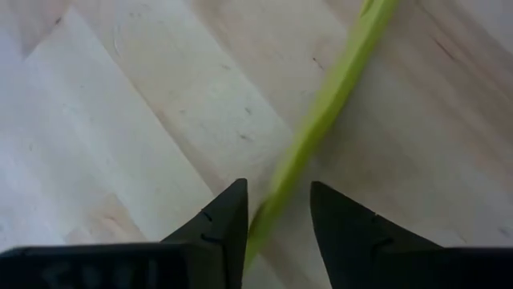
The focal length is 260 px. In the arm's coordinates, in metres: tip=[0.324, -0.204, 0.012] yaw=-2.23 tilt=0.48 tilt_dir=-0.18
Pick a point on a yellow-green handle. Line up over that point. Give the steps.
Yellow-green handle: at (276, 189)
Spot straight below the gripper: (282, 192)
Error right in the image: about -0.002 m
Error up in the image: about 0.001 m
Image right, in the arm's axes = (cos(yaw), sin(yaw)) = (cos(-2.23), sin(-2.23)) = (-0.612, -0.790)
Image up, in the arm's axes = (-sin(yaw), cos(yaw)) = (0.790, -0.612)
Move = error right * image right + error up * image up = -0.002 * (-0.612, -0.790) + 0.001 * (0.790, -0.612) = (0.002, 0.001) m
Goal = tip + move = (0.324, -0.204) + (0.002, 0.001) = (0.326, -0.203) m
Distance to move = sqrt(0.002^2 + 0.001^2) = 0.002 m
Already lined up (within 0.02 m)? 0.002 < 0.02, so yes
